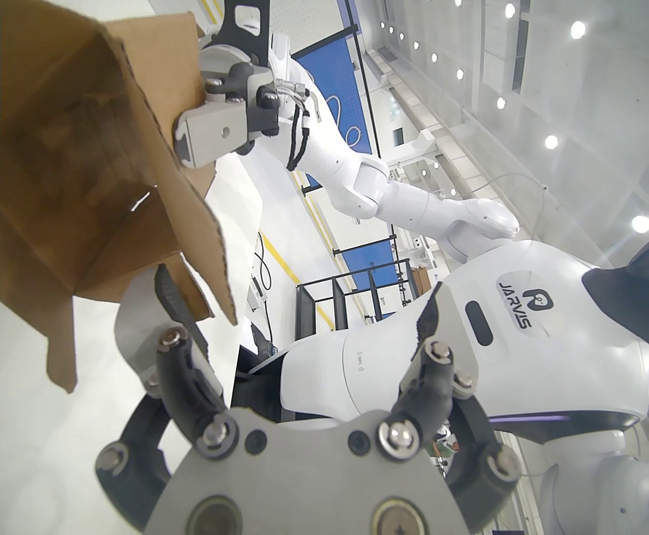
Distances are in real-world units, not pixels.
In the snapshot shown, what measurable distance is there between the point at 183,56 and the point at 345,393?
0.53 m

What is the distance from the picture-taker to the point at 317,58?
2295mm

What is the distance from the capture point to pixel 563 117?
9.356ft

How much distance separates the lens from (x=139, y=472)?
60 mm

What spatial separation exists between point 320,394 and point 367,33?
739.0 cm

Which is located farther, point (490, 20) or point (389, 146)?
point (389, 146)

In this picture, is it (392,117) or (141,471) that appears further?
(392,117)

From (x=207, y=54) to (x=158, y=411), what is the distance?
20.3 centimetres

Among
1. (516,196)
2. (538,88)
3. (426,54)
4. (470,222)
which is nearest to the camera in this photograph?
(470,222)

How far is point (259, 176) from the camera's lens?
2291 millimetres

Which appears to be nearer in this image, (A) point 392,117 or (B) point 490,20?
(B) point 490,20

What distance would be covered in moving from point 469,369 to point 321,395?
1.592 ft

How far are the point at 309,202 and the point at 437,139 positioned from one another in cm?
350.9

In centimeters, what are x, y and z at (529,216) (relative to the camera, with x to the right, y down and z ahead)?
(368.1, -93.1, 388.0)

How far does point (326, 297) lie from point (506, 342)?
2707 mm

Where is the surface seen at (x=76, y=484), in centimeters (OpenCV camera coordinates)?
(-19.5, 17.8, 17.6)

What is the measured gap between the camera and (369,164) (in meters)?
0.46

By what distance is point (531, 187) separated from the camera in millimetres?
3651

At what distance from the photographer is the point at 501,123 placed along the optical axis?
12.648 feet

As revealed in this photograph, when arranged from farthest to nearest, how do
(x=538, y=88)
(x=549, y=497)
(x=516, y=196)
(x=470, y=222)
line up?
(x=516, y=196), (x=538, y=88), (x=470, y=222), (x=549, y=497)

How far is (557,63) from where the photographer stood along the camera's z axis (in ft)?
8.58

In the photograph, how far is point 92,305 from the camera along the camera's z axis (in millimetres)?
232

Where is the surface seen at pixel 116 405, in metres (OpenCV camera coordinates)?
(-0.194, 0.133, 0.230)
